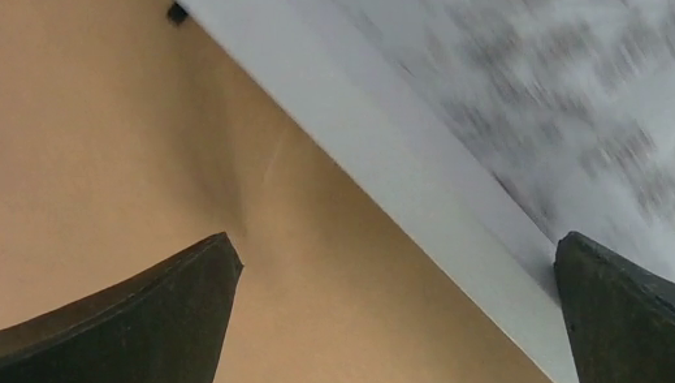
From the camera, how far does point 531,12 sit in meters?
0.13

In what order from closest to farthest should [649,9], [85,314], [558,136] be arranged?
[85,314] → [649,9] → [558,136]

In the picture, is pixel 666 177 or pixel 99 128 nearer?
pixel 666 177

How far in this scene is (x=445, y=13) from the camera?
0.14 meters

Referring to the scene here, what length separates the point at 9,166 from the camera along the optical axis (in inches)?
7.22

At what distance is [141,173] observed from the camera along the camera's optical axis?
6.88 inches

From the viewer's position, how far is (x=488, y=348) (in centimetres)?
17.6

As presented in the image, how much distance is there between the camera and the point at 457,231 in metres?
0.14

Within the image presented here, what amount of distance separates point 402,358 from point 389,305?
21mm

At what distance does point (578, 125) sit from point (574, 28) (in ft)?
0.08

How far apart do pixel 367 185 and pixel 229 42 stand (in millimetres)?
49

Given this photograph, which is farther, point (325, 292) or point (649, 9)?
point (325, 292)

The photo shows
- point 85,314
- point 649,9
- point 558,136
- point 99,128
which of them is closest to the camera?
point 85,314

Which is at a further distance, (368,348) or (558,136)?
(368,348)

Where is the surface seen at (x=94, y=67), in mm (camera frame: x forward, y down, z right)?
(164, -35, -68)

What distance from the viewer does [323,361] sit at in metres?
0.19

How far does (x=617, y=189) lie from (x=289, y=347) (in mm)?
114

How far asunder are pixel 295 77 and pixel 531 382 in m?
0.12

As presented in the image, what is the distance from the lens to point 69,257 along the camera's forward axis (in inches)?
7.55

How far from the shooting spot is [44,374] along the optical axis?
0.07 metres

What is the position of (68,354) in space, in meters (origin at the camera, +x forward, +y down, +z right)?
(0.080, 0.022, -0.036)

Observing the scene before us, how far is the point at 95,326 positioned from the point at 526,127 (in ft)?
0.36

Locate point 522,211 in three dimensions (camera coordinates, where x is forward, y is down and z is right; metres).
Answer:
(0.148, 0.005, 0.050)
